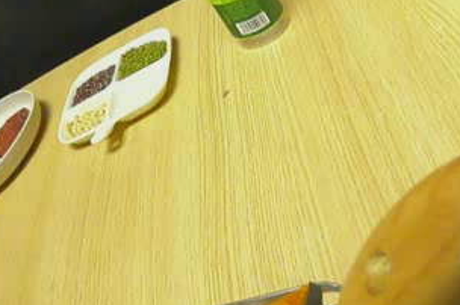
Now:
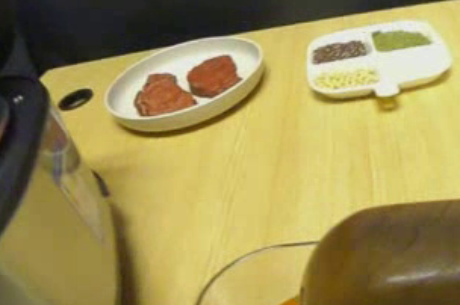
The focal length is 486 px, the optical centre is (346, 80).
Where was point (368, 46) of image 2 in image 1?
[115, 72]
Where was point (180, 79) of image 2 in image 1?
out of view
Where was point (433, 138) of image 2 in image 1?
[136, 180]
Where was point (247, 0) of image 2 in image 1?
[41, 39]
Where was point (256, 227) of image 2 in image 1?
[19, 288]
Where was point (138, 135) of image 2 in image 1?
out of view
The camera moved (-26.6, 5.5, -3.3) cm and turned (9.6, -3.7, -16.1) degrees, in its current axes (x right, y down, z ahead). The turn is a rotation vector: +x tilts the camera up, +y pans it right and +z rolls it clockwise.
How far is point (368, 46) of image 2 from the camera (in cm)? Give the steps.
Same point in image 1: (115, 72)
Lens distortion: too large to triangulate
Estimated depth ≈ 58.4 cm
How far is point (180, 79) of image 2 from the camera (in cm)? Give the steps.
Same point in image 1: out of view, so can't triangulate
Estimated depth ≈ 60.1 cm
